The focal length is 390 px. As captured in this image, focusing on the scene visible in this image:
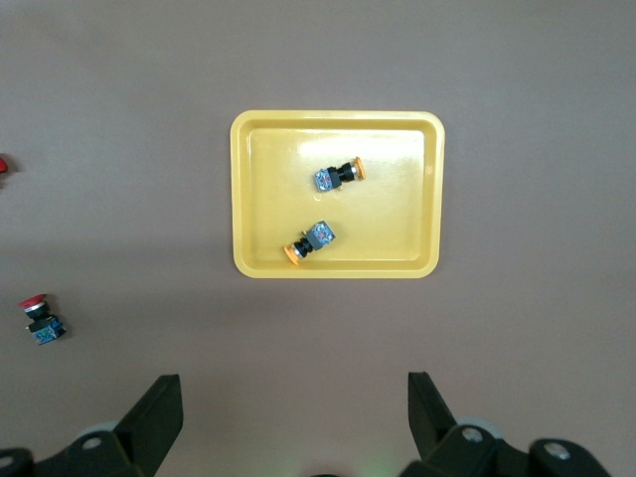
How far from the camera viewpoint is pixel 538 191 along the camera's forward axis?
2.073 ft

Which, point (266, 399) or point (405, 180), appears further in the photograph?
point (266, 399)

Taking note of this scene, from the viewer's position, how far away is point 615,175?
2.062 feet

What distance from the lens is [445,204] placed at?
0.635 m

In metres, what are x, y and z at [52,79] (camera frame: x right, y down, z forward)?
(-0.426, -0.254, 0.604)

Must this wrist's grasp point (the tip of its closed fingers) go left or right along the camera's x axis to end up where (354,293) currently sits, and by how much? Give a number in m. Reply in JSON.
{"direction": "right", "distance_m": 0.068}

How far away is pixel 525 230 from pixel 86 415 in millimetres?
838

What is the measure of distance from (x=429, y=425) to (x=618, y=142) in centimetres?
71.0

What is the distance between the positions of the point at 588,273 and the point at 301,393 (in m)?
0.539

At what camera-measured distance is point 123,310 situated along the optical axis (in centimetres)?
66.0

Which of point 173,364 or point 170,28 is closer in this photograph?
point 170,28

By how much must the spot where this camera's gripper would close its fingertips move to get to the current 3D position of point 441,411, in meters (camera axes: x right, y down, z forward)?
(0.048, -0.007, -0.046)

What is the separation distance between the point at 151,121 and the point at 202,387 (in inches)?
18.16

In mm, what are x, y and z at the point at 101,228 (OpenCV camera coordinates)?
(-366, -20, 639)

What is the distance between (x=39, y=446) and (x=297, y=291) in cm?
55.8

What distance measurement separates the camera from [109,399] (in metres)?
0.685

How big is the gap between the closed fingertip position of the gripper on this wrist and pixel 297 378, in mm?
548

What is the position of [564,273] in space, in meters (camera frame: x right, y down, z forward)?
(0.418, 0.058, 0.652)

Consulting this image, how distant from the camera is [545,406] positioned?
0.689m

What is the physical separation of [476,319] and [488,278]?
7.4cm

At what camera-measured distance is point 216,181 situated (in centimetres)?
62.9

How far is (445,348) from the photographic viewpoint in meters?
0.672

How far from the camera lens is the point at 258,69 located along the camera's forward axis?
60.4 centimetres

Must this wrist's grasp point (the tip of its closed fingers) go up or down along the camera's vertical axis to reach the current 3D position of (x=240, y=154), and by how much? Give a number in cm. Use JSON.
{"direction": "up", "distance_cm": 19.4}

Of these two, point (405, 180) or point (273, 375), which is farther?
point (273, 375)
